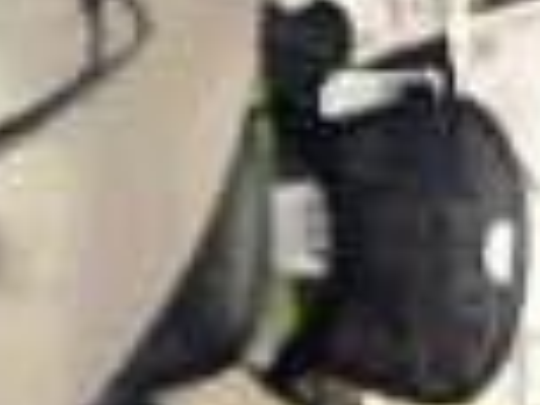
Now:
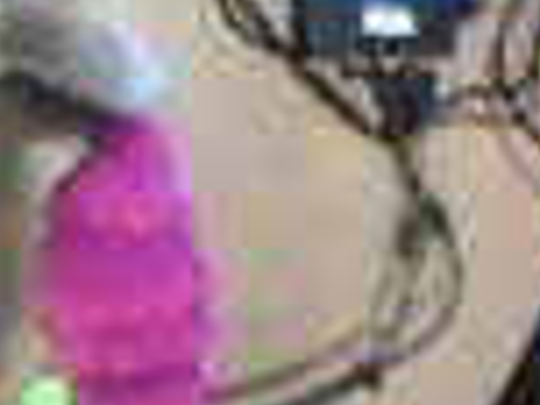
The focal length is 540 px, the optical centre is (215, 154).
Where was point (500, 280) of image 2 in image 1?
[191, 37]
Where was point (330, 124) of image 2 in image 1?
out of view
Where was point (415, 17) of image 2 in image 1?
out of view
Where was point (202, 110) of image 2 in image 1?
out of view
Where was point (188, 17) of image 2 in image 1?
out of view
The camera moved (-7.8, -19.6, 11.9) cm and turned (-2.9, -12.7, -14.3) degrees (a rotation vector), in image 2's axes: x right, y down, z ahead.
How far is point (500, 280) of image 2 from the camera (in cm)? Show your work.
In image 1: (191, 37)
Lens distortion: too large to triangulate
Estimated depth: about 33.3 cm
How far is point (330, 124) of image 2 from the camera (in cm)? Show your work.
In image 1: out of view, so can't triangulate
Estimated depth: about 26.1 cm
